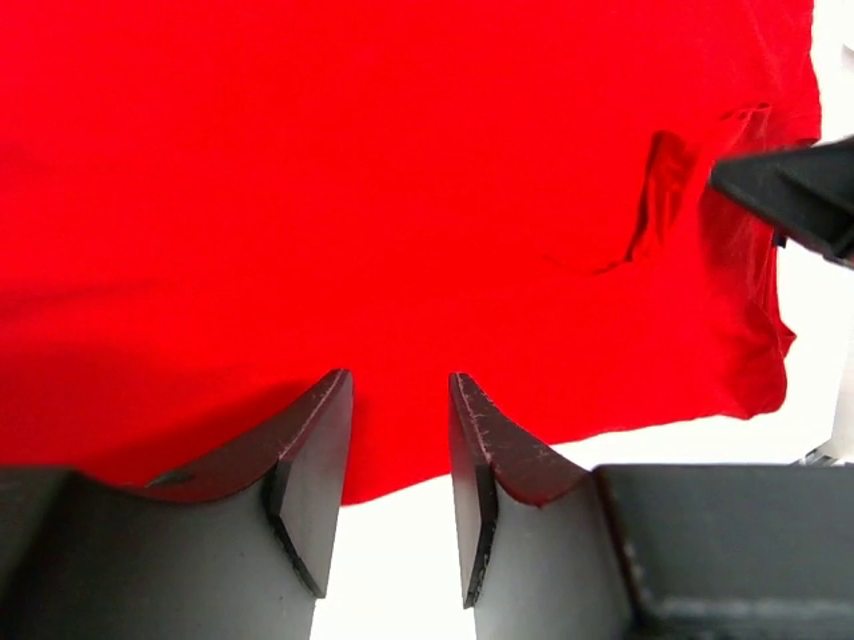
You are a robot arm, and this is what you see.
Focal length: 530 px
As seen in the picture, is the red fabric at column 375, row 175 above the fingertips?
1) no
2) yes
2) yes
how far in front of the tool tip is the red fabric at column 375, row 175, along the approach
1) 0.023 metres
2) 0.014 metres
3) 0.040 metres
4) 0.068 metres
4) 0.068 metres
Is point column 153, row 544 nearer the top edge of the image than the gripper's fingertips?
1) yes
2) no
2) no
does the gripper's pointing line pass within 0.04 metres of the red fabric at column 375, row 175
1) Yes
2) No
1) Yes
